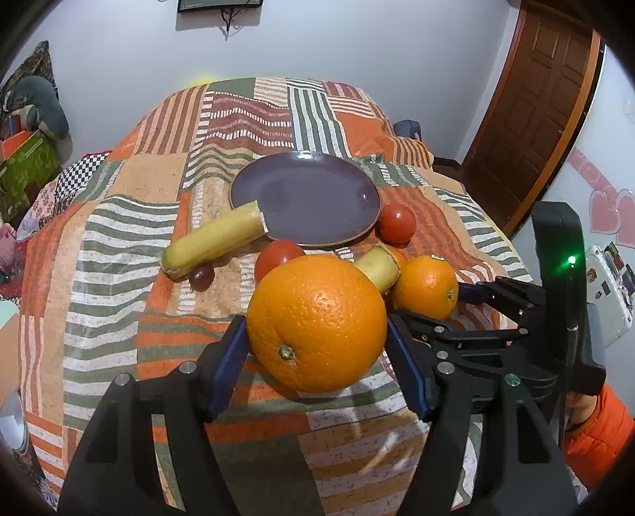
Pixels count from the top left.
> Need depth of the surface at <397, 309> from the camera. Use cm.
18.3
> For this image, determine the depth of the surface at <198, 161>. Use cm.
31.9
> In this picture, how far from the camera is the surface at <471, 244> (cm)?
30.7
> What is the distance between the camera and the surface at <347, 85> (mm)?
618
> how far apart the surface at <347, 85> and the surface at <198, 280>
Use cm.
71.5
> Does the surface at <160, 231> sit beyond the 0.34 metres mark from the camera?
nope
